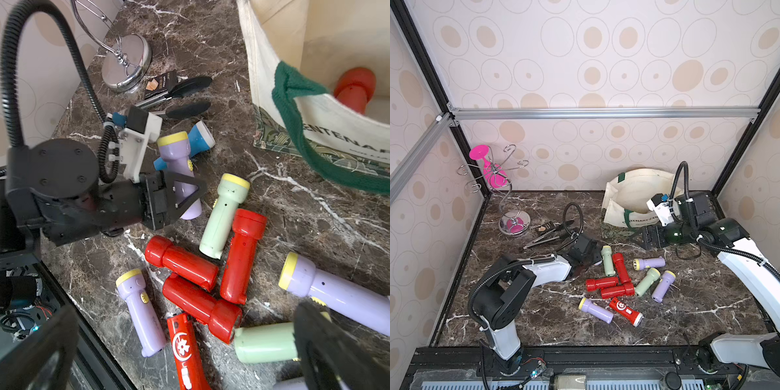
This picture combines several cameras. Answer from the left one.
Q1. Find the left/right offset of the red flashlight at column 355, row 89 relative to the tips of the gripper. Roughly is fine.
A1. Should be 22 centimeters to the right.

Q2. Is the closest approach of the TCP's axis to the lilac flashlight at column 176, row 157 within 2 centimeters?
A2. nope

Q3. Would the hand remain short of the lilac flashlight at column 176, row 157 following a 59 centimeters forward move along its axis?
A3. nope

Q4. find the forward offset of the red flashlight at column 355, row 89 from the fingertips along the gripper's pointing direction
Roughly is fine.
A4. 25 centimeters.

